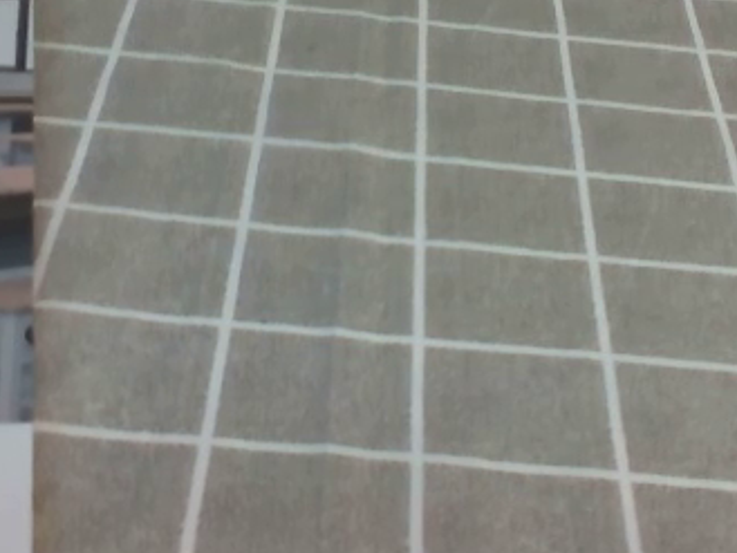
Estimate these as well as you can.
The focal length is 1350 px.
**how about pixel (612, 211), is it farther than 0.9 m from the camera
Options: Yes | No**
No

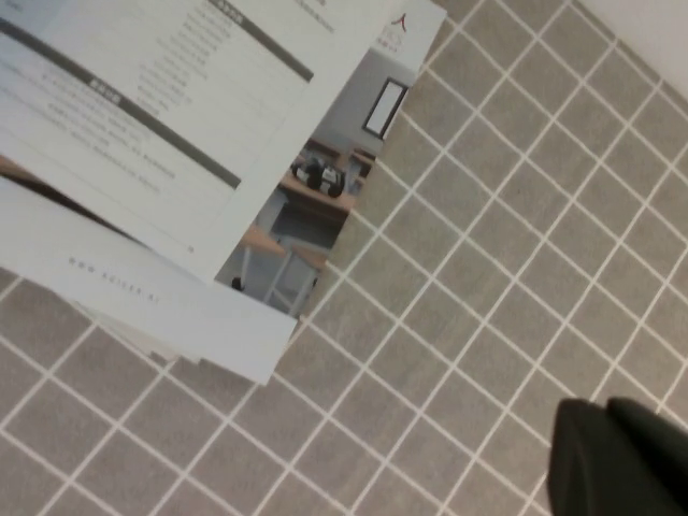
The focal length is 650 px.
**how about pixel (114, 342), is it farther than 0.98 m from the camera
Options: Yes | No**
No

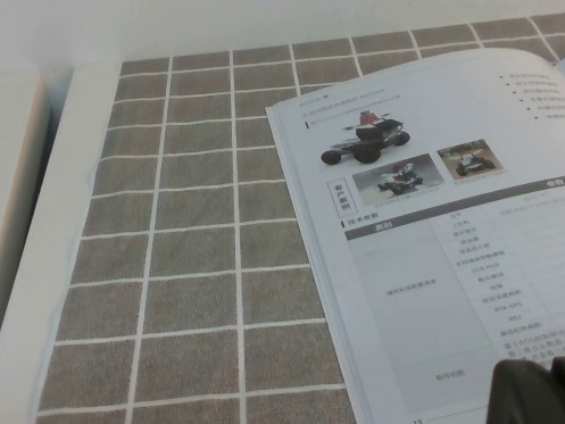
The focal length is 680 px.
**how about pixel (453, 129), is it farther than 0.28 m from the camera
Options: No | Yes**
Yes

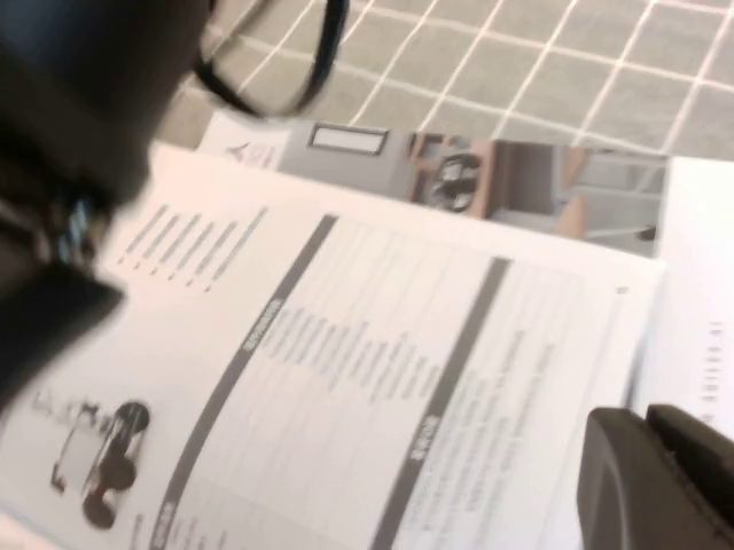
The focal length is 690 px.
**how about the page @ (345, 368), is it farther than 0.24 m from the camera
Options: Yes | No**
Yes

